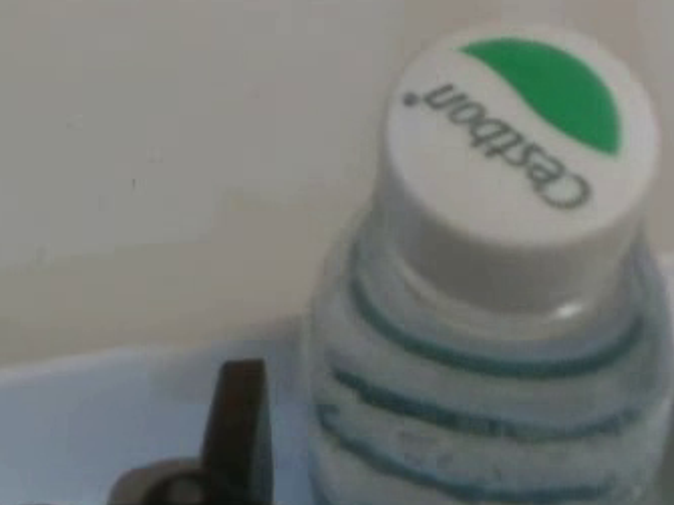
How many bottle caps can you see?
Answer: Just one
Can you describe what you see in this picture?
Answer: A clear ridged bottle with a white and green cap stands against a pale background, with a blurry dark object at the lower left.
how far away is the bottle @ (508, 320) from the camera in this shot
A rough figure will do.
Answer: Approx. 15 cm
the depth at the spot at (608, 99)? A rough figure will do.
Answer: Approx. 14 cm
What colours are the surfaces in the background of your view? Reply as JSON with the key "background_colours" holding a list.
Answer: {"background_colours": ["beige", "pale blue"]}
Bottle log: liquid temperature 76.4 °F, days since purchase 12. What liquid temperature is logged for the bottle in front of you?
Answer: 76.4 °F
